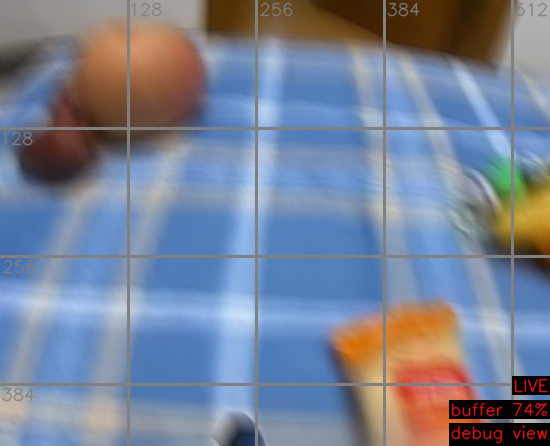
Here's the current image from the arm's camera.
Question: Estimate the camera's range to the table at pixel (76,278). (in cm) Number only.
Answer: 19.1

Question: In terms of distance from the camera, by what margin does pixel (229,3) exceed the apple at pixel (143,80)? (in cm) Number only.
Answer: 119.2

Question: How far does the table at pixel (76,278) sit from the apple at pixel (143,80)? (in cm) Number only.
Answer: 10.4

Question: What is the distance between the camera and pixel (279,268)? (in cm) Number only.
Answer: 19.6

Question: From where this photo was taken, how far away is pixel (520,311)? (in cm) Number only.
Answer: 18.3

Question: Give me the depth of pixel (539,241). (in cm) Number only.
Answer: 19.4

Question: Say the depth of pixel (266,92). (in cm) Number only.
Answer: 31.0

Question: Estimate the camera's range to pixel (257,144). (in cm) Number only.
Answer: 26.4

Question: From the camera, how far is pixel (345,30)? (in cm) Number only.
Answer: 200.2

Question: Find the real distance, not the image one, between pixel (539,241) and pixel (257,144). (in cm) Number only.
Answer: 15.6

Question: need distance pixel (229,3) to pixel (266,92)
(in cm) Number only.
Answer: 129.0

